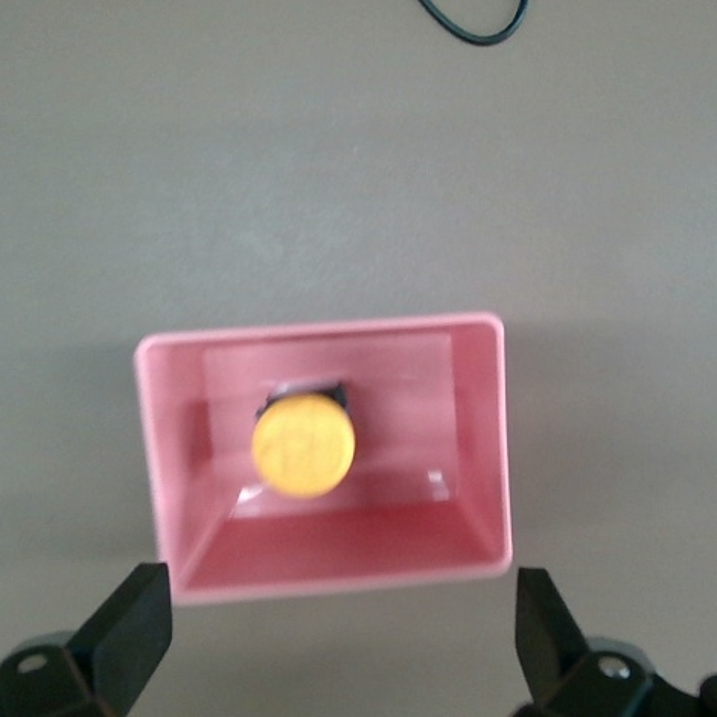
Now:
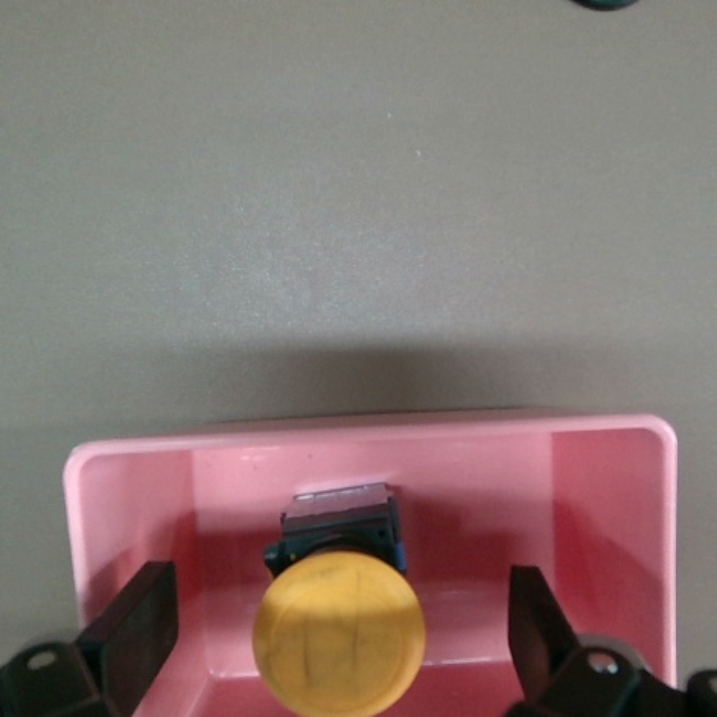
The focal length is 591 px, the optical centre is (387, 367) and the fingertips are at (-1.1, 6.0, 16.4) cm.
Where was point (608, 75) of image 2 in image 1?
[487, 92]
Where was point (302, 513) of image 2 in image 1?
[281, 393]
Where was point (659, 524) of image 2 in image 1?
[496, 384]
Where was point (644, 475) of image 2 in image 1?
[488, 353]
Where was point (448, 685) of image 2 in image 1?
[388, 513]
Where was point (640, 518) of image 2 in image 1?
[488, 382]
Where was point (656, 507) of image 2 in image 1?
[494, 374]
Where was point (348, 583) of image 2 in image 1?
[307, 411]
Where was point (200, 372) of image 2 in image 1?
[207, 304]
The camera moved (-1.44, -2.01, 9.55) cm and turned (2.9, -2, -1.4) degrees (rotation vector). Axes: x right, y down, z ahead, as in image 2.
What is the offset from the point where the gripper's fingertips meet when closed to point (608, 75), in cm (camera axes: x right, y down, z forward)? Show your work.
Match in image 1: (487, 92)
Lens distortion: small
Corrected for the turn = (487, 92) rotated by (-2.9, 2, 1.4) degrees = (512, 129)
Disparity in x = 512 - 608 = -96 px
Pixels from centre = 512 - 387 = 125 px
Depth = (focal length × move right - pixels from centre × move ahead) / disparity = (591 × (-1.44) - 125 × 9.55) / (-96) = (-851.04 - 1193.75) / (-96) = -2044.79 / (-96) = 21.3 cm
Right of the camera = (x - centre x) × depth / focal length = (608 - 387) × 21.3 / 591 = 8.0 cm
Down from the camera = (y - centre y) × depth / focal length = (75 - 367) × 21.3 / 591 = -10.5 cm
From the fingertips = (right, down, depth) - fingertips = (8.0, -10.5, 21.3) - (-1.1, 6.0, 16.4) = (9.1, -16.5, 4.9) cm
Between the fingers? no
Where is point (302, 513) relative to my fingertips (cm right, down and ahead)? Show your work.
Match in image 1: (281, 393)
Lens distortion: small
Corrected for the turn = (281, 393) rotated by (-2.9, 2, 1.4) degrees = (301, 420)
Disparity in y = 420 - 513 = -93 px
Pixels from centre = 420 - 367 = 53 px
Depth = (focal length × move down - pixels from centre × move ahead) / disparity = (591 × (-2.01) - 53 × 9.55) / (-93) = (-1187.91 - 506.15) / (-93) = -1694.06 / (-93) = 18.2 cm
Right of the camera = (x - centre x) × depth / focal length = (302 - 387) × 18.2 / 591 = -2.6 cm
Down from the camera = (y - centre y) × depth / focal length = (513 - 367) × 18.2 / 591 = 4.5 cm
From the fingertips = (right, down, depth) - fingertips = (-2.6, 4.5, 18.2) - (-1.1, 6.0, 16.4) = (-1.5, -1.5, 1.8) cm
Between the fingers? no
